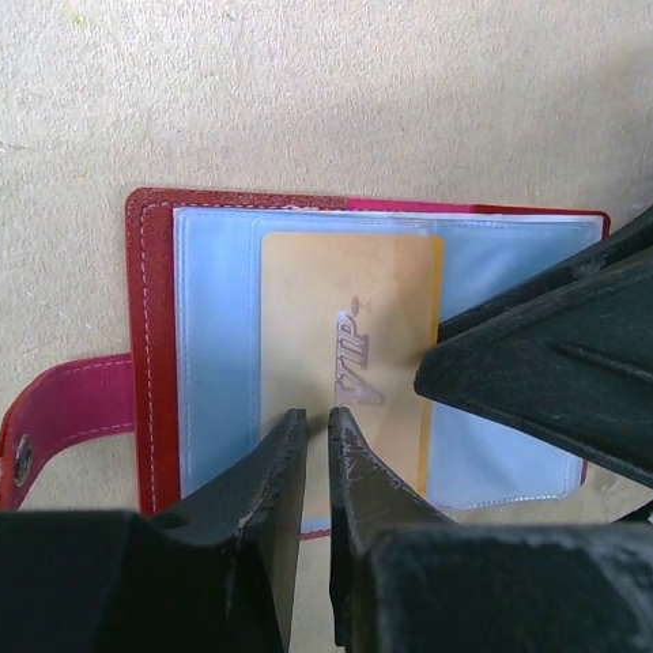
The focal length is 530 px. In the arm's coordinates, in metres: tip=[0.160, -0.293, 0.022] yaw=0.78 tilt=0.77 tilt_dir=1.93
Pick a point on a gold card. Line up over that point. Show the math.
Gold card: pixel (348, 309)
Where the gripper would land: (308, 413)
Gap right in the picture ≈ 0.012 m
Gap up in the picture ≈ 0.030 m
Picture right, in the arm's axes = (cos(yaw), sin(yaw)) = (cos(0.78), sin(0.78)) = (0.711, 0.703)
Picture up, in the arm's axes = (-sin(yaw), cos(yaw)) = (-0.703, 0.711)
Move = gap right × picture right + gap up × picture up = 0.012 × (0.711, 0.703) + 0.030 × (-0.703, 0.711) = (-0.013, 0.030) m
Target = tip + move = (0.160, -0.293) + (-0.013, 0.030) = (0.147, -0.263) m
Length of the move = √((-0.013)² + 0.030²) = 0.033 m
Already lined up (within 0.02 m)? 0.033 ≥ 0.02, so no
